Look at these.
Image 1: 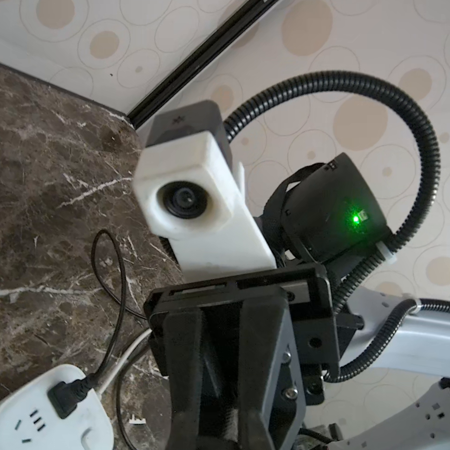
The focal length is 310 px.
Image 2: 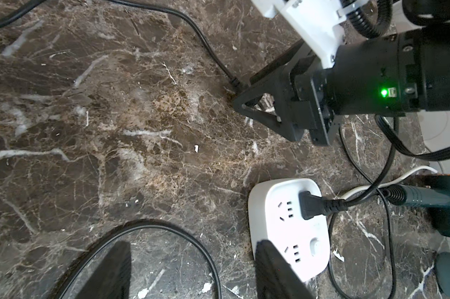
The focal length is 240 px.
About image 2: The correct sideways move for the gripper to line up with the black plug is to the right.
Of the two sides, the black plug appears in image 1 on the left.
